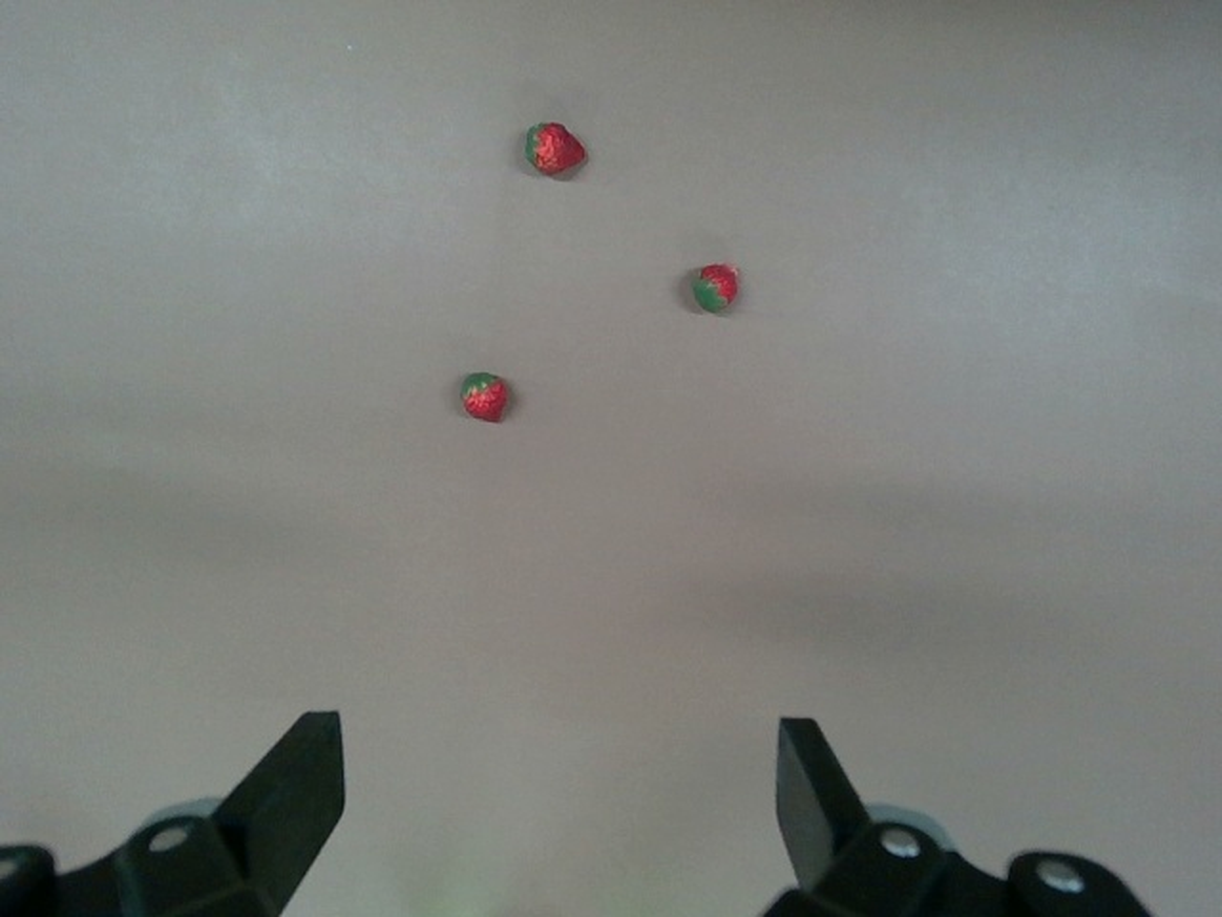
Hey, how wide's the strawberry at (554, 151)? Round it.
3cm
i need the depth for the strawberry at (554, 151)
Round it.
49cm
